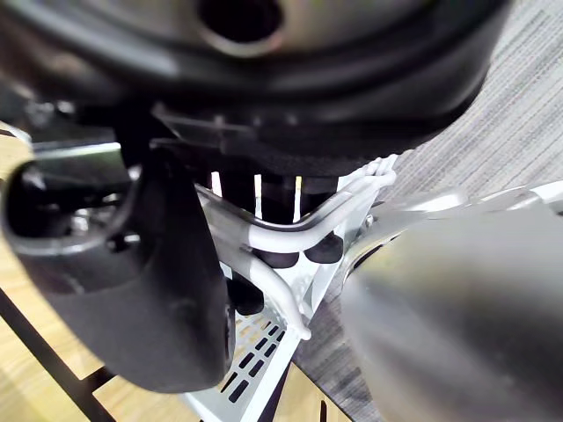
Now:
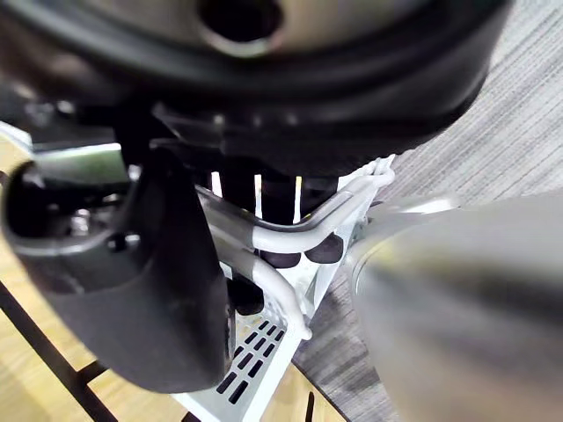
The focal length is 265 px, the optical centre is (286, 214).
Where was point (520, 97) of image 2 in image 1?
[513, 94]
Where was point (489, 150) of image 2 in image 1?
[487, 147]
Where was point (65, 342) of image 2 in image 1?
[68, 348]
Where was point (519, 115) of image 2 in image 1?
[513, 111]
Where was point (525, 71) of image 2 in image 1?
[516, 69]
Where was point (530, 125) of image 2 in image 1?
[525, 120]
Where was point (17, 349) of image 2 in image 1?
[16, 356]
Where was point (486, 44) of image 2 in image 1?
on the gripper
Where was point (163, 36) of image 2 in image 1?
on the gripper
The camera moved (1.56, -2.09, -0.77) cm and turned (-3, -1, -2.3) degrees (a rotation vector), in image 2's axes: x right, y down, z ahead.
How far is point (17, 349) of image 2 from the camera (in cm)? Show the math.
In image 1: (16, 356)
Lens distortion: too large to triangulate
Depth by eye ≈ 20.5 cm
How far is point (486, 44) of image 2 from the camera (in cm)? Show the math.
In image 1: it moves with the camera, so can't triangulate
Depth by eye ≈ 4.9 cm
